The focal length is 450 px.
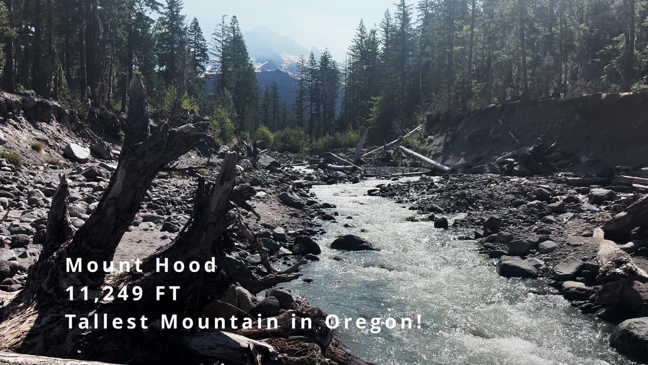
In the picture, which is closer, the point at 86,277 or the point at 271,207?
the point at 86,277

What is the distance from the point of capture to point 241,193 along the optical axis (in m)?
5.48

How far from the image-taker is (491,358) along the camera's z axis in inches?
258

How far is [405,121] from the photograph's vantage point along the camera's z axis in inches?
1930

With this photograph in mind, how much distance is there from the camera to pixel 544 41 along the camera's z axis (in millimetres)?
36969

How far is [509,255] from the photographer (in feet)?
35.8

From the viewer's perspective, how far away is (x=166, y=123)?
16.8 feet

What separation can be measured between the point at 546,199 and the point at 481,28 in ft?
91.0

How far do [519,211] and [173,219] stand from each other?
10701mm

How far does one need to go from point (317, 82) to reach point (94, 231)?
74880mm

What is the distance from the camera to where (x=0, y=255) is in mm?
7254

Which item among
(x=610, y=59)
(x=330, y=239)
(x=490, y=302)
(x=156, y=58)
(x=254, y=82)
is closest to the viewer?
(x=490, y=302)

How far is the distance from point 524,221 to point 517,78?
78.5 ft

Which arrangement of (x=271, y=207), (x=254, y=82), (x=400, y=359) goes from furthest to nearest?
(x=254, y=82) > (x=271, y=207) > (x=400, y=359)

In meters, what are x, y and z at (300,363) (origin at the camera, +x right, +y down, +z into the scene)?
(-0.24, 1.85, 4.57)

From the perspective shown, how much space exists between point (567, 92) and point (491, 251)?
2420 centimetres

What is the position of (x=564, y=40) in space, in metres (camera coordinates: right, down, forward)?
(17.90, -10.56, 33.34)

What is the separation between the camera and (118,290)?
4723 millimetres

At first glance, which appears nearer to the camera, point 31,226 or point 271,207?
point 31,226

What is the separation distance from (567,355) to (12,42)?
27.7 metres

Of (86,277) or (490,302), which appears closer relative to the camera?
(86,277)

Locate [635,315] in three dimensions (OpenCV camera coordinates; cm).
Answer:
(512, 218, 738)

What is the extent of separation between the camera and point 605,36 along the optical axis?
35.9 meters
